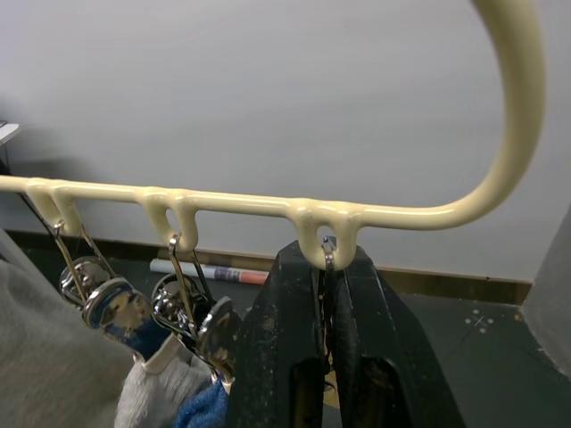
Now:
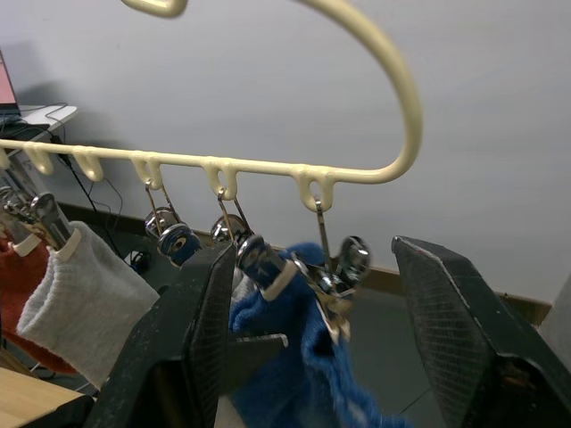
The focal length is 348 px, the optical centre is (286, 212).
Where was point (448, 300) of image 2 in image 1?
on the gripper
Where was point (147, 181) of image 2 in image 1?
moved
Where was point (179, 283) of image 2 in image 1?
on the gripper
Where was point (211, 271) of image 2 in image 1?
on the gripper
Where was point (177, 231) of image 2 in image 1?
moved
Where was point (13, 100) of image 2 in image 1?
out of view
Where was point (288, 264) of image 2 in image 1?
moved
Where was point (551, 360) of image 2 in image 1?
on the gripper
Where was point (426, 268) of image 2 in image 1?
on the gripper
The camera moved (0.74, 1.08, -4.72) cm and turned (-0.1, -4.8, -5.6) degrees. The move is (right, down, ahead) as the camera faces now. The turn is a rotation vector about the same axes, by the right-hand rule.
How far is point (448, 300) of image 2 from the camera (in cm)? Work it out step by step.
In image 1: it moves with the camera, so can't triangulate
Estimated depth ~ 7.3 cm
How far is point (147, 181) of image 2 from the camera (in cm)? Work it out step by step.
In image 1: it moved, so can't triangulate
Estimated depth ~ 20.4 cm
